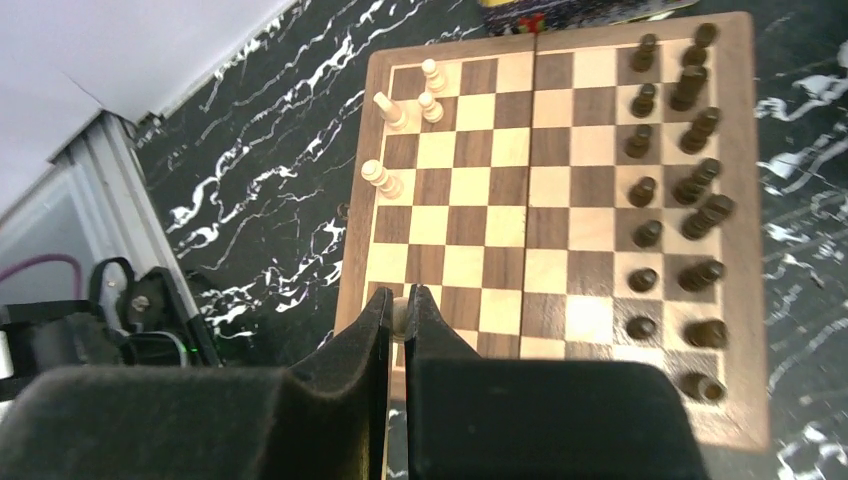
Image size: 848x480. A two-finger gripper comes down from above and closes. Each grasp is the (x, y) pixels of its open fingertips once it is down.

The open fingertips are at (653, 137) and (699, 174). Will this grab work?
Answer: No

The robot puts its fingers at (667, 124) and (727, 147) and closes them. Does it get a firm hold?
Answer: Yes

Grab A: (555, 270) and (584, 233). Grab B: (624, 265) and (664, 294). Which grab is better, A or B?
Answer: B

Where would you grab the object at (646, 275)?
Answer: [[628, 301], [659, 262]]

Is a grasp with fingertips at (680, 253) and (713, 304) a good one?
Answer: Yes

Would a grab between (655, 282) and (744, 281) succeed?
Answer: Yes

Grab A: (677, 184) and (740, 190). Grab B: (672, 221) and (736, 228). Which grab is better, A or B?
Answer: B

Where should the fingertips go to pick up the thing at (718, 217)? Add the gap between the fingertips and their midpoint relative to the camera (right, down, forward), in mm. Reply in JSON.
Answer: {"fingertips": [[671, 218], [738, 223]], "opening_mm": 35, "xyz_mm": [167, -14, 257]}

